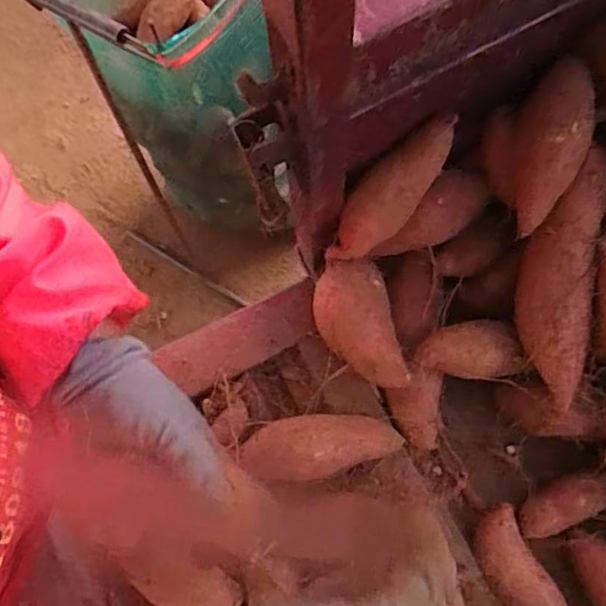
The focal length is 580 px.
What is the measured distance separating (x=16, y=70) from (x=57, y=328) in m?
1.41

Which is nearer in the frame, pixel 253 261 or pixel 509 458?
pixel 509 458

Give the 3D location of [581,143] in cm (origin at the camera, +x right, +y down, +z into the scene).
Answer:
(20.5, -11.8, 43.0)

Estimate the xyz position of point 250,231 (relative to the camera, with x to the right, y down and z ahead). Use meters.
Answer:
(-0.109, -0.148, 1.208)

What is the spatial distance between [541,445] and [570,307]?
19.3 centimetres

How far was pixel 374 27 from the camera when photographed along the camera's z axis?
282 mm

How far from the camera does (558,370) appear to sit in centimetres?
46.9

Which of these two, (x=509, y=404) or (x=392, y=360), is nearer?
(x=392, y=360)

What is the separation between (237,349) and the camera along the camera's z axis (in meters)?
0.54

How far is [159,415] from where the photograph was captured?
1.144 feet

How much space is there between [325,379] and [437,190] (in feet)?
0.66

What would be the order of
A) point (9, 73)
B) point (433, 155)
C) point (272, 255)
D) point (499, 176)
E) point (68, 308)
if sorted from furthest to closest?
point (9, 73) → point (272, 255) → point (499, 176) → point (433, 155) → point (68, 308)

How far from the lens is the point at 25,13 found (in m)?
1.50

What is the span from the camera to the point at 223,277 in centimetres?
129.7

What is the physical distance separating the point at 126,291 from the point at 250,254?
2.896 feet

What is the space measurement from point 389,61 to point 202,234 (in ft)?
3.24

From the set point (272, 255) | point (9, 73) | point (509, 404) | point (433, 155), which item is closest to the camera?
point (433, 155)

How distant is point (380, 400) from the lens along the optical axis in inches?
21.31

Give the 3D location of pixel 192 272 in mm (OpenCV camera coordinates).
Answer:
(-251, -69, 1323)

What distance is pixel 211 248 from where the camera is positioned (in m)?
1.28

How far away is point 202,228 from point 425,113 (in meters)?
0.85

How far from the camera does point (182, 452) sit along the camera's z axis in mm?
339
